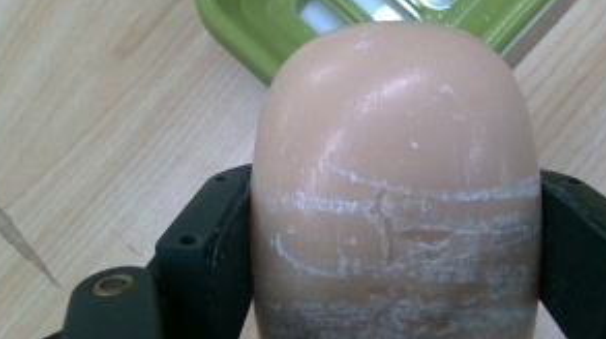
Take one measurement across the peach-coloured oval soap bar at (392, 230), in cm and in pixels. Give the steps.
Physical span ≈ 4.8 cm
Endpoints: (253, 230), (538, 230)
Apparent span = 538 - 253 = 285 px
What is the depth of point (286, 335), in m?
0.074
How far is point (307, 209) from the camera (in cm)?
6.9
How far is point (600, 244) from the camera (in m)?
0.066
